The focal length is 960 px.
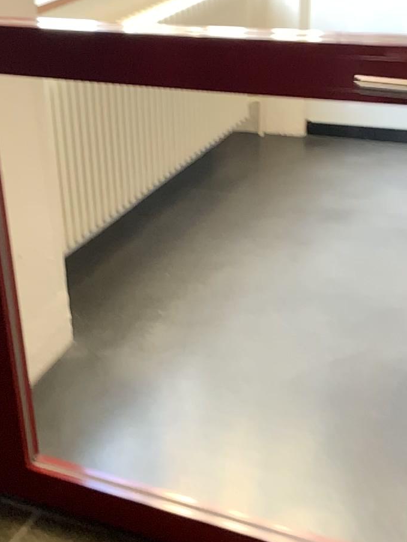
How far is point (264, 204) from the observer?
3.78 m

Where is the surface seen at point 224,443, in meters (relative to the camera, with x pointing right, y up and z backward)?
(0.05, -0.43, -2.40)

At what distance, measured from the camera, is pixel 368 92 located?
4.68ft

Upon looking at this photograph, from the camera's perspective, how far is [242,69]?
60.0 inches

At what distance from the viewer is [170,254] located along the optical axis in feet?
11.2

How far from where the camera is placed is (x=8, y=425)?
6.95 feet

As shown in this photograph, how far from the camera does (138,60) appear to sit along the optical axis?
5.31 ft

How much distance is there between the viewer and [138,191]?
136 inches

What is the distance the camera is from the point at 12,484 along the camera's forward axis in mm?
2178

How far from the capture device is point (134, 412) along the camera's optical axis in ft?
8.29

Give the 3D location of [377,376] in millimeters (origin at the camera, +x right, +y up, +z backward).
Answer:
(477, -290, -2681)

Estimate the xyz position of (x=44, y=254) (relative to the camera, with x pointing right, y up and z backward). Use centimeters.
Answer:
(-44, 5, -266)
